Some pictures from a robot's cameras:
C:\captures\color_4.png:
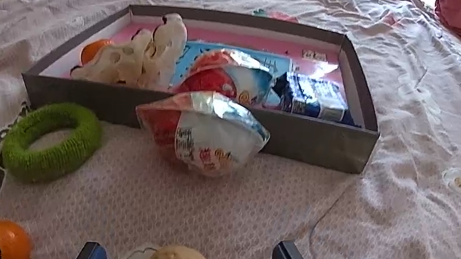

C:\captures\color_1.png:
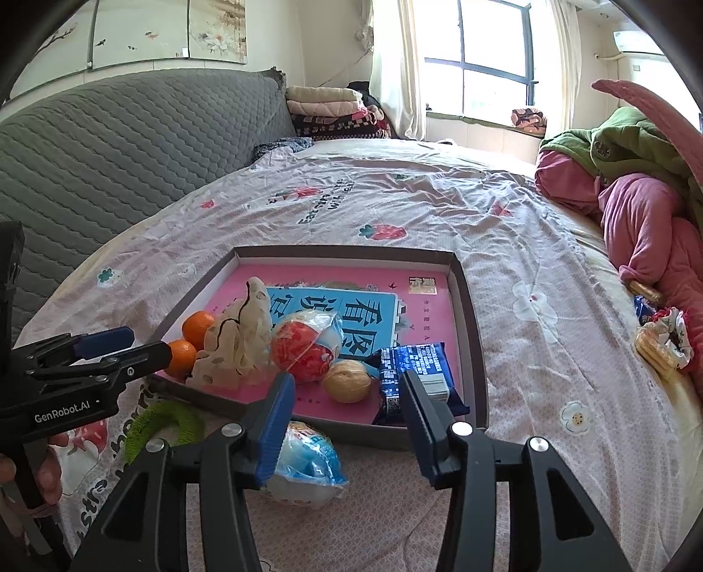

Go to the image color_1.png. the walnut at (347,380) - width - 3.5 cm
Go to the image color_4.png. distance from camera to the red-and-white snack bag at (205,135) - 17.1 cm
